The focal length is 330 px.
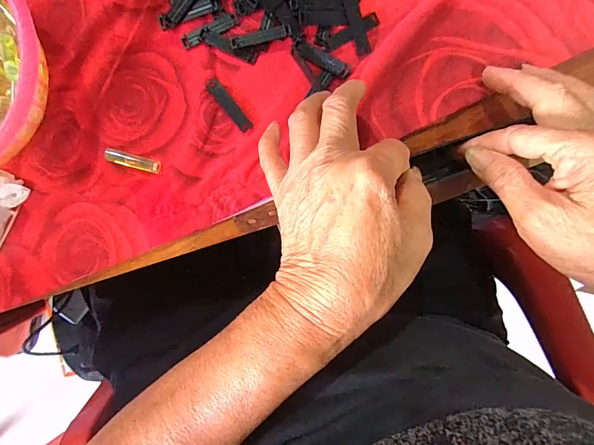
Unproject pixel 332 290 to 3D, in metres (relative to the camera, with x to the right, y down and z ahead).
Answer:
(0.017, 0.034, 0.171)

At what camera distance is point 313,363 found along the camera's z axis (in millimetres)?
170

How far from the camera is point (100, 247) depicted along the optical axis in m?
0.243

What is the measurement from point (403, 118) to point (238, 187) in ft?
0.454

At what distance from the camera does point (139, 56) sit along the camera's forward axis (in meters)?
0.247

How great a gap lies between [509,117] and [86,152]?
32.8 cm

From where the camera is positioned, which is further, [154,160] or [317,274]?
[154,160]

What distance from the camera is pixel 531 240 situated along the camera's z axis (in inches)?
8.37

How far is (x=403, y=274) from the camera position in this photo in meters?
0.182

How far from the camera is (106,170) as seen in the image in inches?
9.64

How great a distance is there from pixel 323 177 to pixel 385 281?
6.3 centimetres

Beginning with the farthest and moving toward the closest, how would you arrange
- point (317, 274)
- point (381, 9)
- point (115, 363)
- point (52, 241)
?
1. point (115, 363)
2. point (381, 9)
3. point (52, 241)
4. point (317, 274)

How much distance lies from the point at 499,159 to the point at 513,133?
0.055ft

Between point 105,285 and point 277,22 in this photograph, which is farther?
point 105,285

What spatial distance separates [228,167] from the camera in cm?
25.5

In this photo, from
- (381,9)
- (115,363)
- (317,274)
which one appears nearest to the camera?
(317,274)

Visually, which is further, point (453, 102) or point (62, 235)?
point (453, 102)

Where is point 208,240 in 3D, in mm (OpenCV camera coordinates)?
(-70, 14, 256)

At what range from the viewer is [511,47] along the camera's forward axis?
27.5 centimetres

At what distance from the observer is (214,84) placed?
253 mm

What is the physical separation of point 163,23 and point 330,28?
5.03 inches

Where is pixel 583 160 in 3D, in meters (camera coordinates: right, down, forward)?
(0.152, -0.033, 0.196)

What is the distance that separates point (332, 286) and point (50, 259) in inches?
8.61
